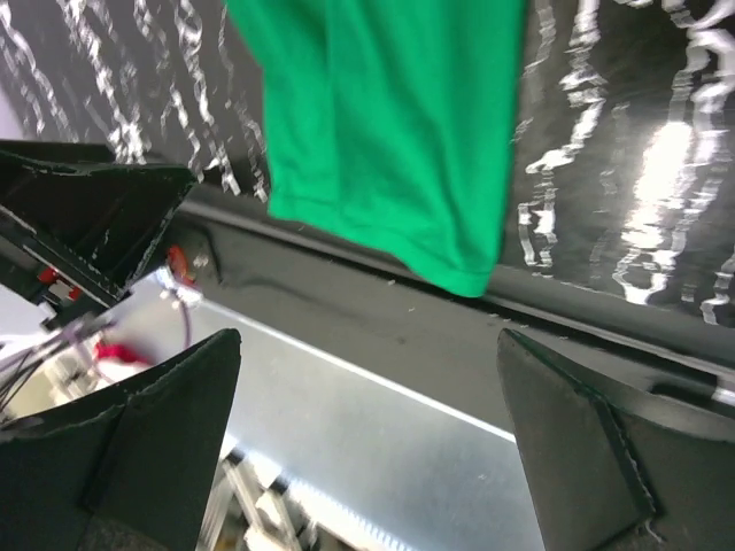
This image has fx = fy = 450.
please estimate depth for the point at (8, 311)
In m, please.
0.39 m.
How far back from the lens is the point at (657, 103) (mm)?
209 mm.
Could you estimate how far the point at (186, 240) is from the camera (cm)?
50 cm.
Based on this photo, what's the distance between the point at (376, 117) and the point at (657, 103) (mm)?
145 mm.
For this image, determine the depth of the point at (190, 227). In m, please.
0.48 m.
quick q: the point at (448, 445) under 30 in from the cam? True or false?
True.
